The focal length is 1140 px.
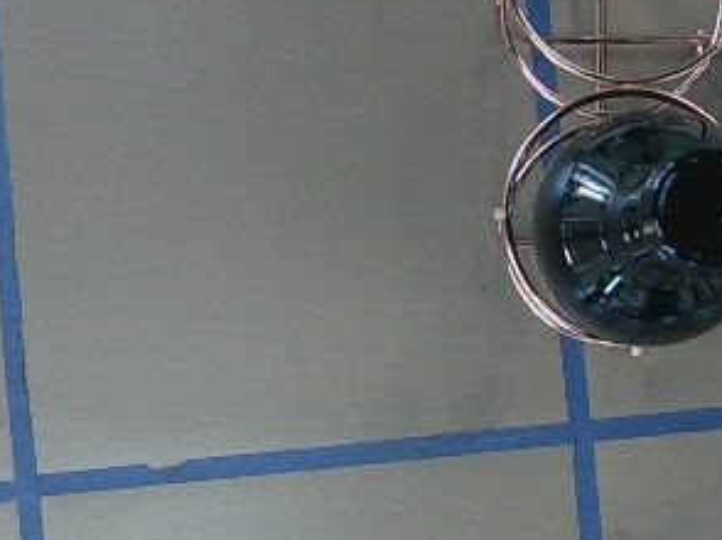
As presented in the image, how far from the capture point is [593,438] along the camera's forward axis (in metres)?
0.484

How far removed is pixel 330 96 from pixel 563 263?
0.205 m

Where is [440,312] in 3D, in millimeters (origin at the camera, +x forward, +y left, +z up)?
(496, -35, -19)

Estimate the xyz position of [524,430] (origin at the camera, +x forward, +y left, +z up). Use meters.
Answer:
(0.488, -0.071, -0.070)

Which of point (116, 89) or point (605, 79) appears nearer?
point (605, 79)

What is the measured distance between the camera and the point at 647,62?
488mm

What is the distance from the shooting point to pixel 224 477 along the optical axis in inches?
19.94

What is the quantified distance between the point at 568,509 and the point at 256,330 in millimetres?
158

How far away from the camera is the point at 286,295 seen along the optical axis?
1.662 ft

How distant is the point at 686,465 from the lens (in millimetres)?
477

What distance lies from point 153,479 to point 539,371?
0.176 m

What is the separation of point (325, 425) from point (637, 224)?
0.814ft

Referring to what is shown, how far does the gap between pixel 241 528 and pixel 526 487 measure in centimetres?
12.6

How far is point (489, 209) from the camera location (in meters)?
0.495

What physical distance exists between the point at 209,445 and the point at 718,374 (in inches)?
8.85

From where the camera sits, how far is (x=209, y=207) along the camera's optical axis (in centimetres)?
51.3

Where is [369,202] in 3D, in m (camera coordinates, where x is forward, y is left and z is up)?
(0.503, -0.004, 0.029)

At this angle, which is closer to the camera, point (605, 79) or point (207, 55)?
point (605, 79)

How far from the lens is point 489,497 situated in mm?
489

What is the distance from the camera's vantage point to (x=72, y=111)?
52.4 centimetres
